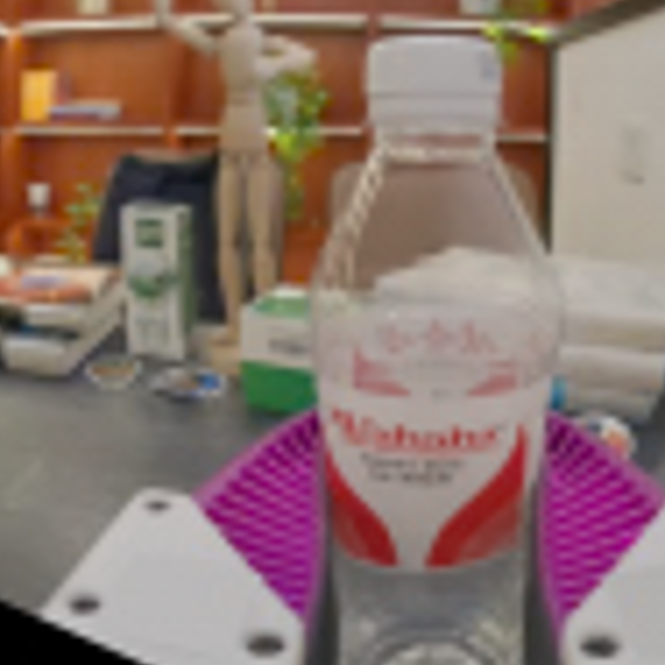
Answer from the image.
- Could you check which is nearer to the camera, pixel (x=428, y=364) or pixel (x=208, y=102)?
a: pixel (x=208, y=102)
b: pixel (x=428, y=364)
- b
- In three-dimensional space, how far apart are pixel (x=392, y=364) and pixel (x=208, y=102)?
a: 253 cm
b: 135 cm
- a
- Let me know the depth of pixel (x=392, y=364).
a: 11 cm
b: 8 cm
- a
- How much farther off is pixel (x=166, y=194) than pixel (x=456, y=343)?
a: 101 cm
b: 186 cm
- a
- Say which is more distant from the camera: pixel (x=10, y=555) or pixel (x=95, y=498).
a: pixel (x=95, y=498)
b: pixel (x=10, y=555)
- a
- How far is pixel (x=166, y=194) away from pixel (x=456, y=343)?
a: 109 cm
b: 186 cm
c: 318 cm
d: 64 cm
- a
